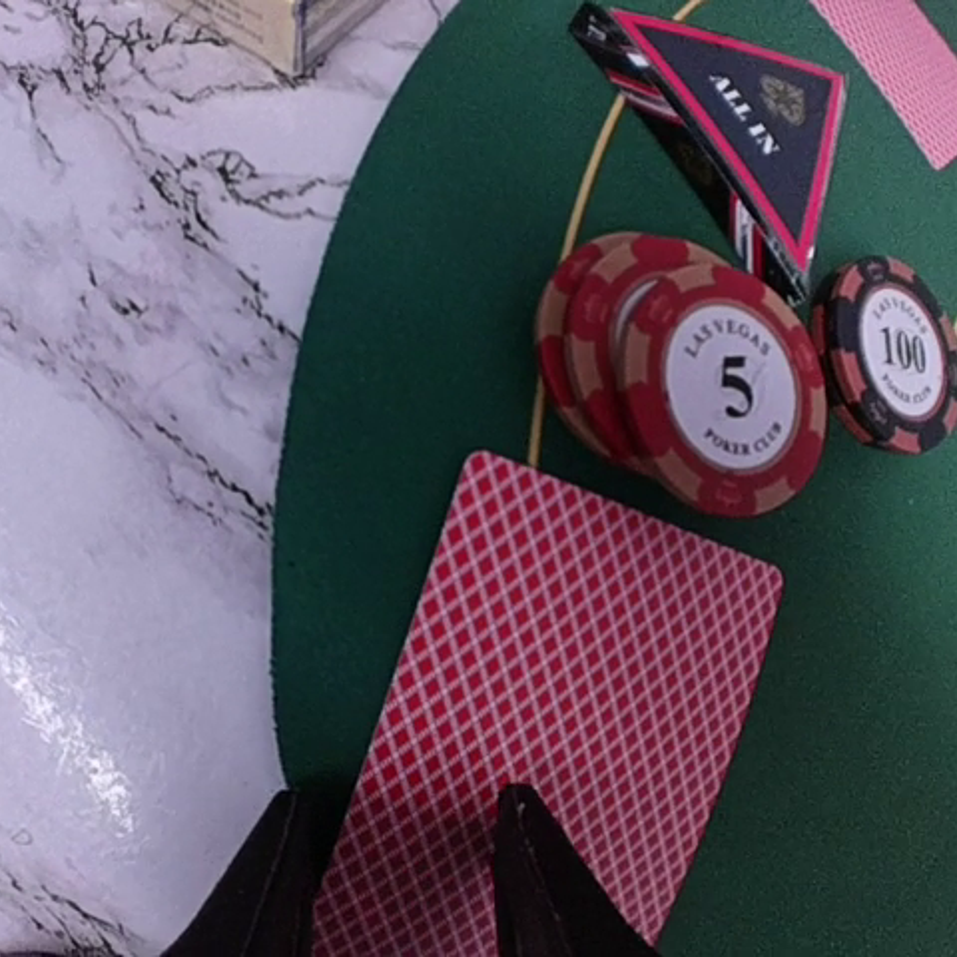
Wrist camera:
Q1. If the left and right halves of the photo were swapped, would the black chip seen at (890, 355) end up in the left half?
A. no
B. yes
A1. B

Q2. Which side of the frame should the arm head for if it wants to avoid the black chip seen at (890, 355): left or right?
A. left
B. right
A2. A

